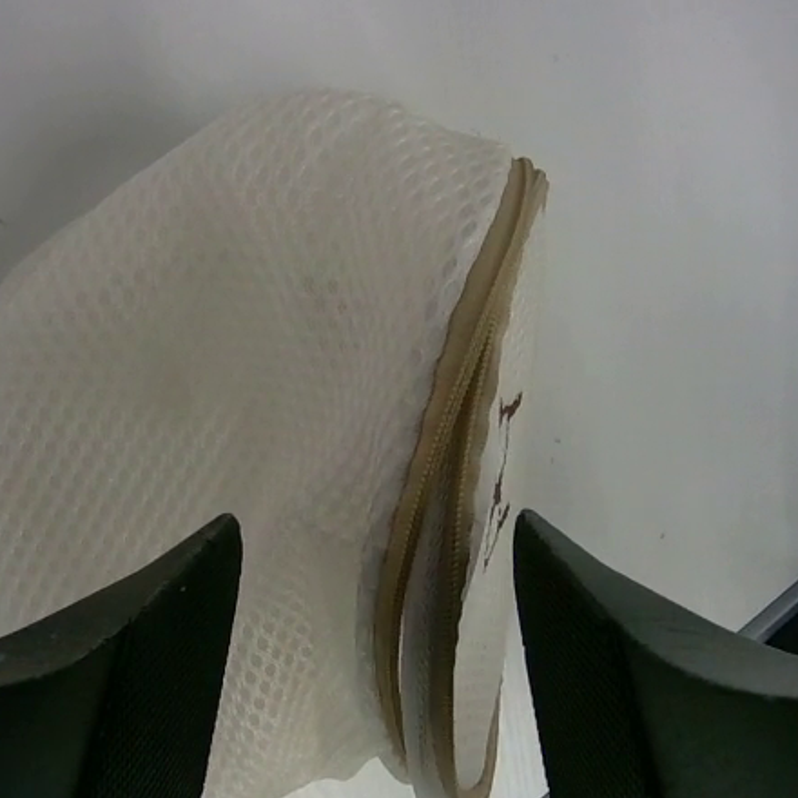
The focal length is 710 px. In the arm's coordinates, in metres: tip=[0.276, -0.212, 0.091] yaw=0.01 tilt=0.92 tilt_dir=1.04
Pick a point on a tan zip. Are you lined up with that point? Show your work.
Tan zip: at (450, 439)
Going straight down, the gripper lands at: (370, 527)
Offset right in the image ≈ 0.006 m
Offset up in the image ≈ 0.020 m
Image right, in the arm's axes = (cos(yaw), sin(yaw)) = (cos(0.01), sin(0.01)) = (1.000, 0.010)
Image up, in the arm's axes = (-sin(yaw), cos(yaw)) = (-0.010, 1.000)
Move = offset right · image right + offset up · image up = 0.006 · (1.000, 0.010) + 0.020 · (-0.010, 1.000) = (0.006, 0.020) m
New position = tip + move = (0.276, -0.212) + (0.006, 0.020) = (0.282, -0.192) m
Length of the move = √(0.006² + 0.020²) = 0.021 m
Lined up (within 0.02 m)? 0.021 ≥ 0.02, so no
